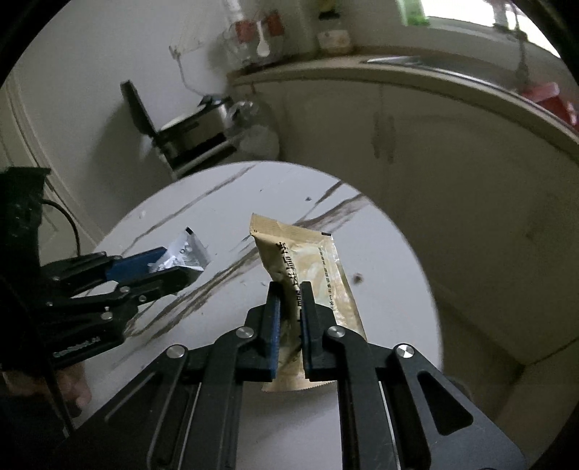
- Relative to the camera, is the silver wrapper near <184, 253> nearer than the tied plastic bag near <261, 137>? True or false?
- True
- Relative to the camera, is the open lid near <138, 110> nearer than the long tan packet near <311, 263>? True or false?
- False
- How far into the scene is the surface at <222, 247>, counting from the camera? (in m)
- 0.243 m
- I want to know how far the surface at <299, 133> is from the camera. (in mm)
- 796 mm
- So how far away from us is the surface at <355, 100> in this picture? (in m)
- 0.487 m
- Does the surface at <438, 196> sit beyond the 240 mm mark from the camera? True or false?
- True
